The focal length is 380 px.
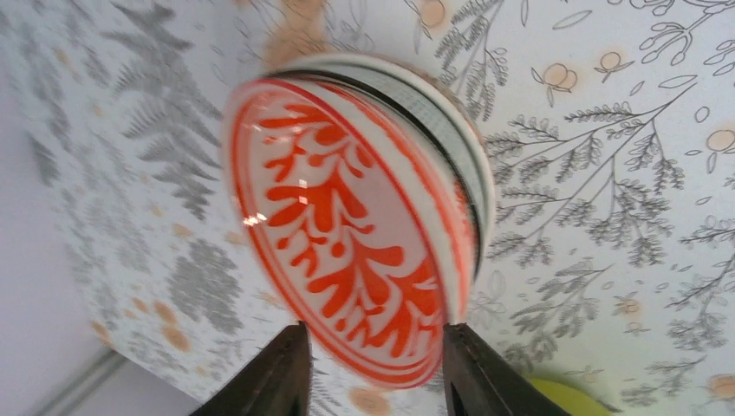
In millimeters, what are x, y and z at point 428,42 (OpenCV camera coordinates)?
(28, -77, 174)

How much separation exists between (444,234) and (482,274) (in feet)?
0.443

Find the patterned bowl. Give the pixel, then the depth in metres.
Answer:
(347, 225), 0.181 metres

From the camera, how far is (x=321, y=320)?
169 mm

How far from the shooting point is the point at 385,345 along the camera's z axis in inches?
5.95

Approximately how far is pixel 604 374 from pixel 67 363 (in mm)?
618

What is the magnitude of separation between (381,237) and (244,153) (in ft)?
0.231

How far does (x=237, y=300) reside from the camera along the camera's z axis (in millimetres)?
340

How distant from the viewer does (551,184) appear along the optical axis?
0.605ft

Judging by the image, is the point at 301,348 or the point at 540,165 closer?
the point at 301,348

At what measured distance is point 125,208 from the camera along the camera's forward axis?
0.335m

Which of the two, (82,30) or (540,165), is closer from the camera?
(540,165)

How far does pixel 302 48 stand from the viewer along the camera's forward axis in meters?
0.199

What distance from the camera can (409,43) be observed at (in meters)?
0.177

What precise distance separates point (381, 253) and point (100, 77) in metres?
0.247

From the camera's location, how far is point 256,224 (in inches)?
6.70

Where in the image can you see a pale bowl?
(433, 95)

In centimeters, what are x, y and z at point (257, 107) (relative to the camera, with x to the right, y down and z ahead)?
(-4.0, -3.6, 13.4)
